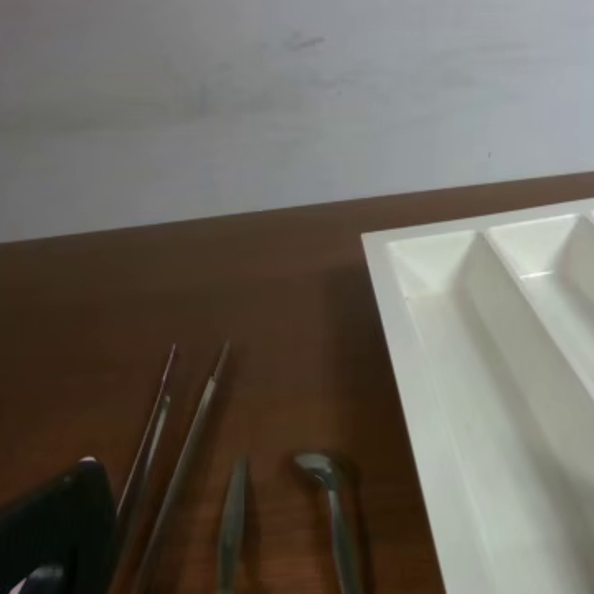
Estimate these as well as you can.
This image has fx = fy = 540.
right or left: the duller grey steel spoon at 319,464 position relative to gripper in the photo?
left
Say the robot moves its gripper 8 cm forward in the direction it's pointing. Would the fingertips end up past where they'd be level with the duller grey steel spoon at 319,464?
No
